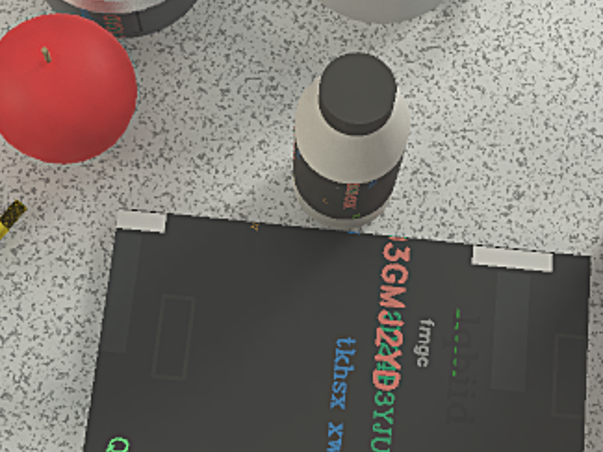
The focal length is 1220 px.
Could you estimate how far the spot at (x=312, y=167) is from the camera? Measure in cm. No need to be exact. Answer in a sentence. -> It's about 51 centimetres away.
Could you estimate how far the book at (x=338, y=401) is from the camera? Measure in cm. No need to be exact. Answer in a sentence. -> It's about 54 centimetres away.
Could you estimate how far the spot at (x=99, y=378) is from the camera? Measure in cm. No need to be exact. Answer in a sentence. -> It's about 54 centimetres away.
Could you estimate how far the bottle at (x=349, y=141) is from the camera? Measure in cm. No need to be exact. Answer in a sentence. -> It's about 48 centimetres away.
Could you estimate how far the spot at (x=440, y=251) is from the camera? Measure in cm. No need to be exact. Answer in a sentence. -> It's about 56 centimetres away.
Could you estimate how far the spot at (x=425, y=99) is from the camera? Measure in cm. No need to be exact. Answer in a sentence. -> It's about 59 centimetres away.
If I'm looking through this camera, how far away is the spot at (x=427, y=371)? Measure in cm. No need to be exact. Tell me briefly. -> Estimated at 54 centimetres.
Tell me how far into the scene the spot at (x=561, y=425) sits, measured from the camera. Measure in cm. No need to be exact. Answer in a sentence. -> The depth is 53 centimetres.
